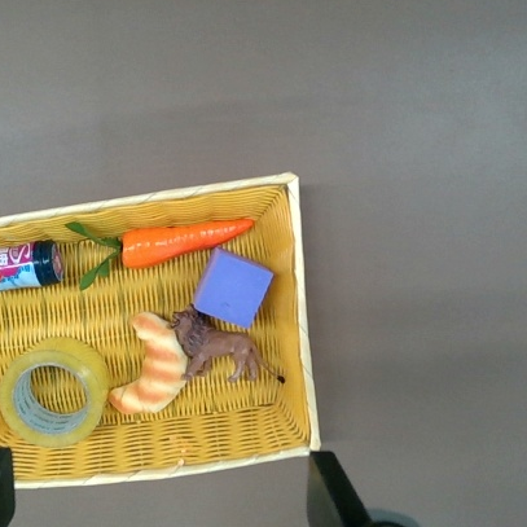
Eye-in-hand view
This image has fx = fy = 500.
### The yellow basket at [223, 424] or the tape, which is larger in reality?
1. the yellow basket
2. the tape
1.

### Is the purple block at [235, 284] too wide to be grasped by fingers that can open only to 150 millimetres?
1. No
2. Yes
1.

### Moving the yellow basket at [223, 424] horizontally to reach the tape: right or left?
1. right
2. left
2.

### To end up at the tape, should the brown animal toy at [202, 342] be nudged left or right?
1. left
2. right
1.

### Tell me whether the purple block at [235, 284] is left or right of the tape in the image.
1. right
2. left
1.

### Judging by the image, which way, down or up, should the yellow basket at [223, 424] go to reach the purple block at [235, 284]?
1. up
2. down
1.

